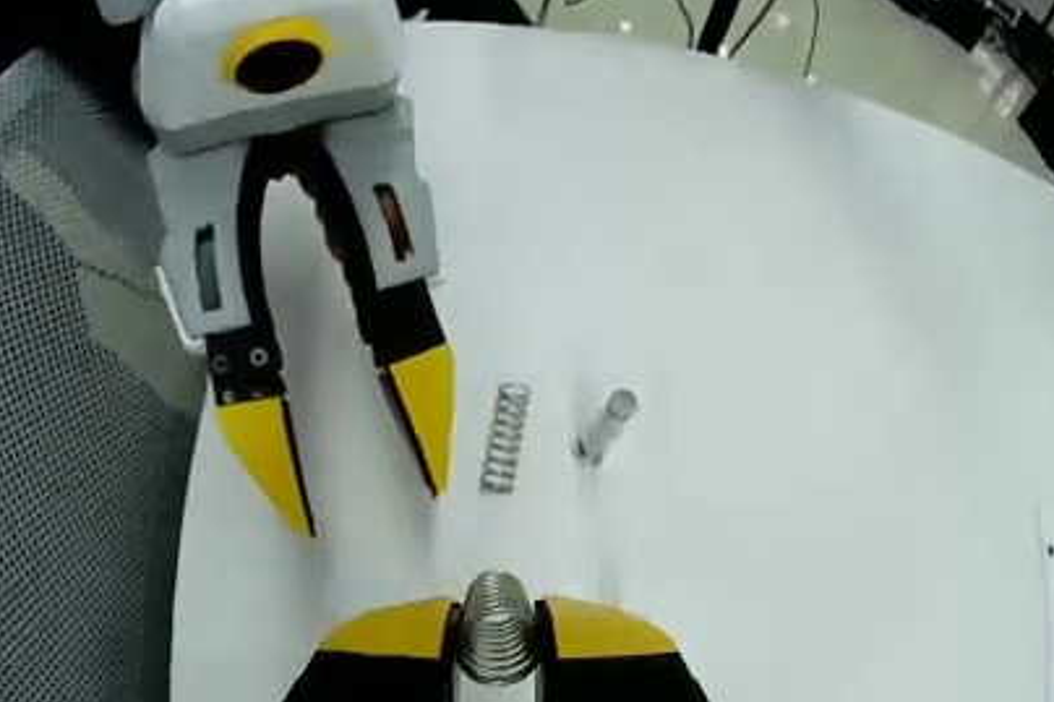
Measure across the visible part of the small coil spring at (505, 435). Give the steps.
Physical span ≈ 5.2 cm
Edges: (496, 493), (514, 385)
Span in the image = √((514 - 496)² + (493 - 385)²) = 109 px
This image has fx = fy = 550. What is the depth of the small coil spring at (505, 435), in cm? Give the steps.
Distance from the camera = focal length · physical span / span in the image = 550 · 5.2 / 109 = 26.2 cm
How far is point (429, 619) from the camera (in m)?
0.099
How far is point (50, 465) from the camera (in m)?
0.185
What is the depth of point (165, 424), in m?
0.263
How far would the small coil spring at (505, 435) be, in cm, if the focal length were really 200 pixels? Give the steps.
Distance from the camera = focal length · physical span / span in the image = 200 · 5.2 / 109 = 9.5 cm
